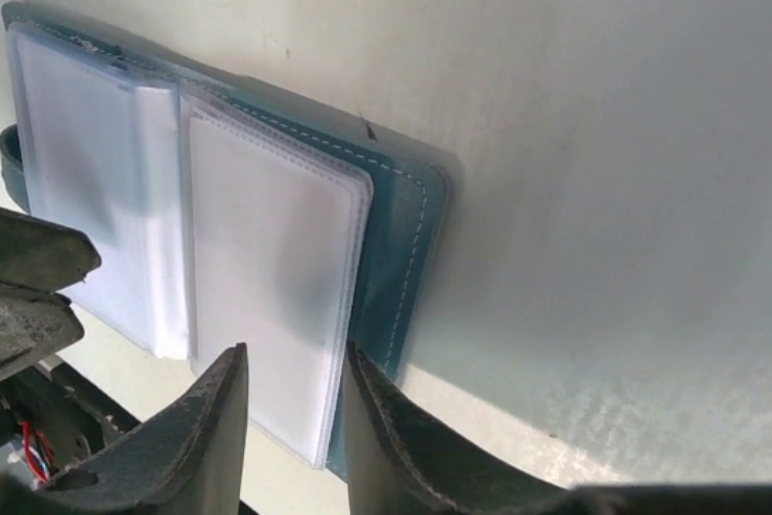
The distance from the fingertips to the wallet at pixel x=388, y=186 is 5 cm.
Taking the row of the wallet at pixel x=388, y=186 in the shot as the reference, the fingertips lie below it.
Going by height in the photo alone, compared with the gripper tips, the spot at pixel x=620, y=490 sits lower.
